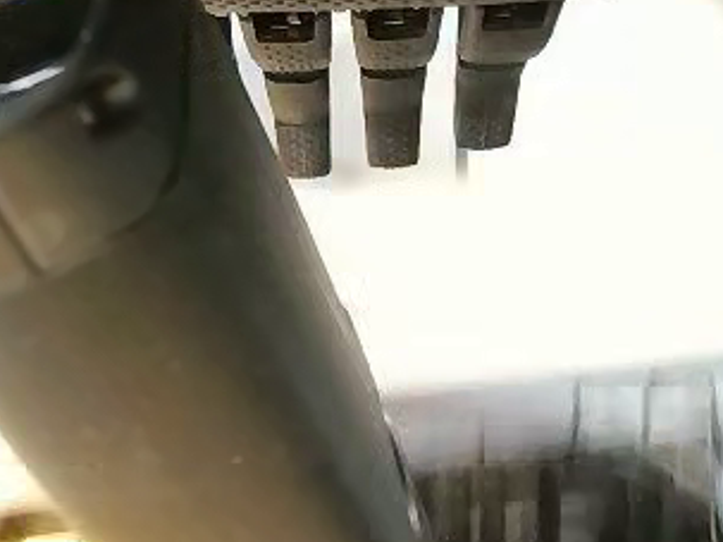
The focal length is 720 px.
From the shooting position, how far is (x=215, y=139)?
0.068 metres

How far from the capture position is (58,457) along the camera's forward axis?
0.076m

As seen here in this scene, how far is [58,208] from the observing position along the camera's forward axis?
0.061 meters

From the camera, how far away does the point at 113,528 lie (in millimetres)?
80

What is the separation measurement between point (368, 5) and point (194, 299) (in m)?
0.049

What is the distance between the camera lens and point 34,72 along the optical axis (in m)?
0.057

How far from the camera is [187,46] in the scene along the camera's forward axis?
65 mm

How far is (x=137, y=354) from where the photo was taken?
69 millimetres

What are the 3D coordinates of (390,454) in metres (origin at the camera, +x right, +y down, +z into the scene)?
(0.004, 0.026, 0.103)

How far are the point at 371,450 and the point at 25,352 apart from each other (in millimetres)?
46

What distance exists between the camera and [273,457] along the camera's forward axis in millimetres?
80

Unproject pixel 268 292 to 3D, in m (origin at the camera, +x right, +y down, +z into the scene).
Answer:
(-0.010, 0.002, 0.076)

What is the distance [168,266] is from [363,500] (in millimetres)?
44

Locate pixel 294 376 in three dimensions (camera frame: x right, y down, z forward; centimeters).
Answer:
(-0.7, 1.2, 8.0)

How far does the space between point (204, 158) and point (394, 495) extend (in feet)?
0.186

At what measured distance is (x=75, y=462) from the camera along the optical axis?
0.249 feet

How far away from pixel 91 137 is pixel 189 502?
4.1 cm
